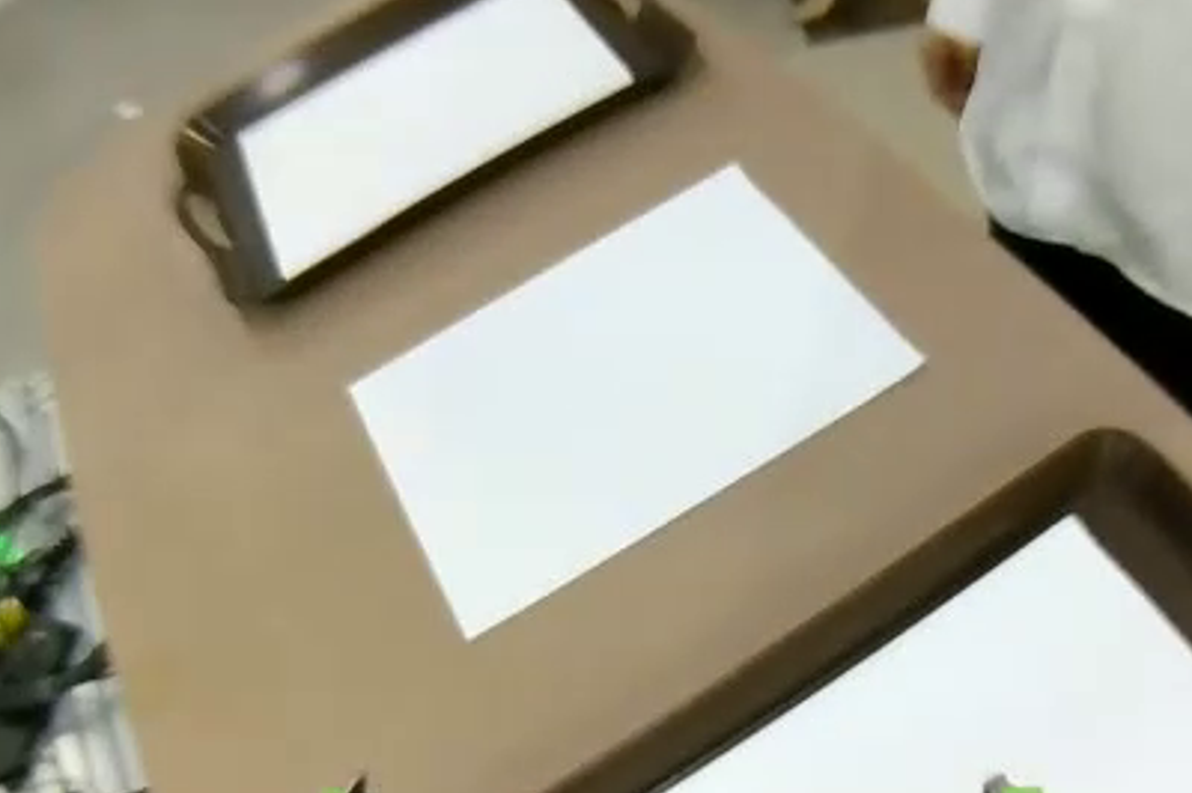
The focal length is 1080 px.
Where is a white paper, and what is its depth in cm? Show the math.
Position in the image: (657, 365)
Endpoints: (408, 514), (828, 266)
Apparent size = sqrt((828 - 408)**2 + (514 - 266)**2) = 488 px
Real size ~ 29.1 cm
Distance from the camera = focal length * real size / apparent size = 1080 * 29.1 / 488 = 64.4 cm
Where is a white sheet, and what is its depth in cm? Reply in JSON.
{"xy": [511, 64], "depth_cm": 80.8}
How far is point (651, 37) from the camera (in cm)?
78.8
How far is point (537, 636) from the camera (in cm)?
55.5
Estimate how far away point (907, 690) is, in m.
0.49
